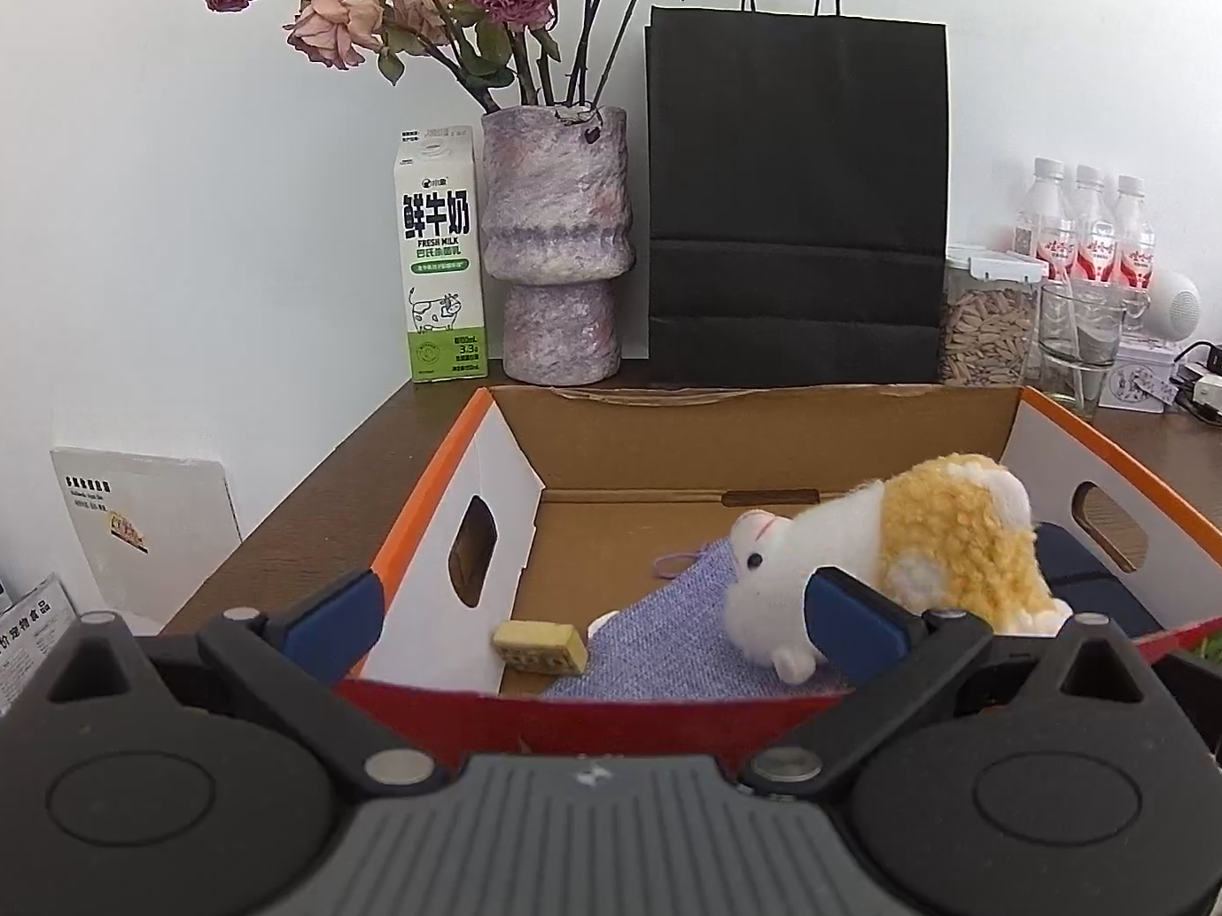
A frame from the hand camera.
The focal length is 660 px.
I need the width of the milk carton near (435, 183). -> 7.1 centimeters
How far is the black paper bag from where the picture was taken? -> 49.1 centimeters
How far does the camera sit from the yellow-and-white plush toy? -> 18.2 centimeters
